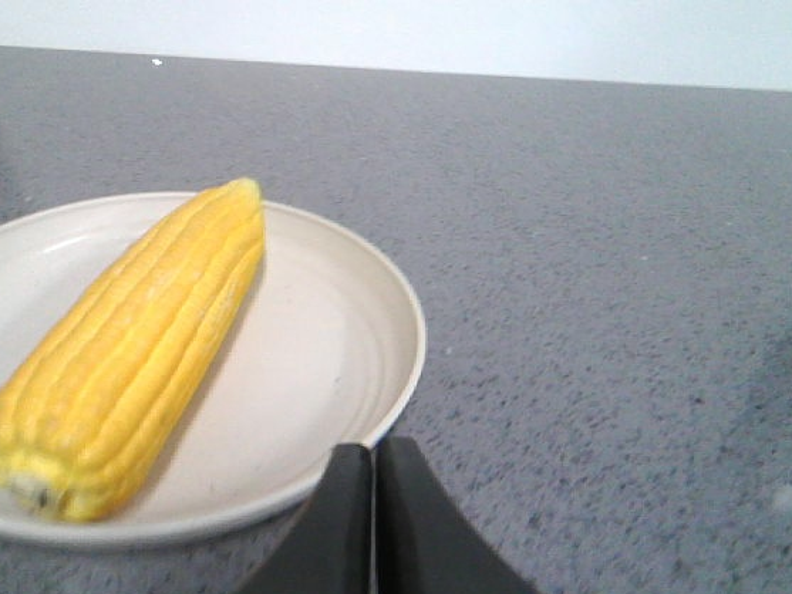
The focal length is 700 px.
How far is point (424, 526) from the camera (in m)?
0.087
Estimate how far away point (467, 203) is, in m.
0.409
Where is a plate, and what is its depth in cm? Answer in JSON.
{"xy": [316, 370], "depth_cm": 27.0}
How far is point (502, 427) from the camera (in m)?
0.264
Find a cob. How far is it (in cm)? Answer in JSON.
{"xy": [76, 429], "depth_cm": 18.8}
